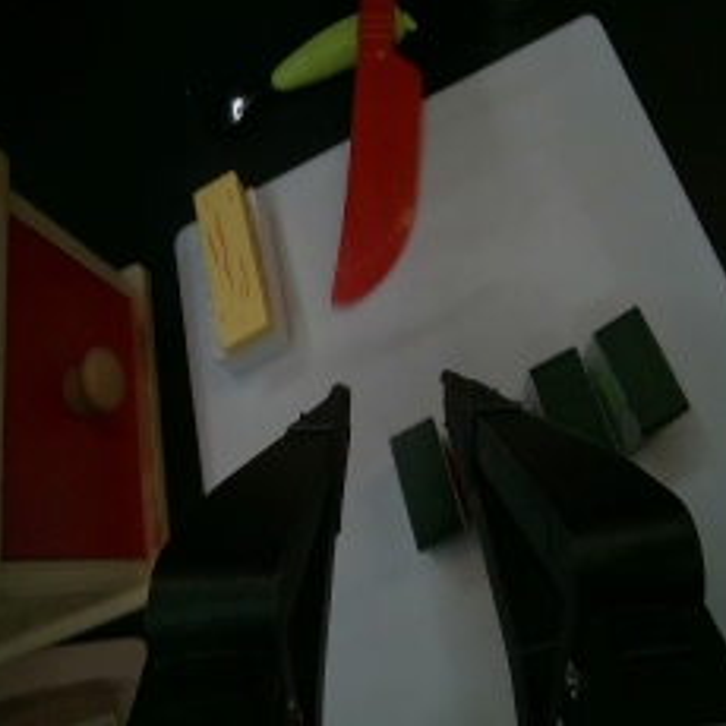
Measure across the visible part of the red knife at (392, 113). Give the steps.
Physical size ~ 4.3 cm
Opposite edges: (354, 110), (420, 116)
Size in pixels = sqrt((420 - 354)**2 + (116 - 110)**2) = 66 px
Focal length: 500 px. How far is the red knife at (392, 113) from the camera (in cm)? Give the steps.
Distance from the camera = focal length * physical size / size in pixels = 500 * 4.3 / 66 = 32.6 cm
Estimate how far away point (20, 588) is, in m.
0.19
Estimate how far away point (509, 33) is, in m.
0.31
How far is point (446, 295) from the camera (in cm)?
27.9
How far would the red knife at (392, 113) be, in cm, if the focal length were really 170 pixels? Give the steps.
Distance from the camera = focal length * physical size / size in pixels = 170 * 4.3 / 66 = 11.1 cm
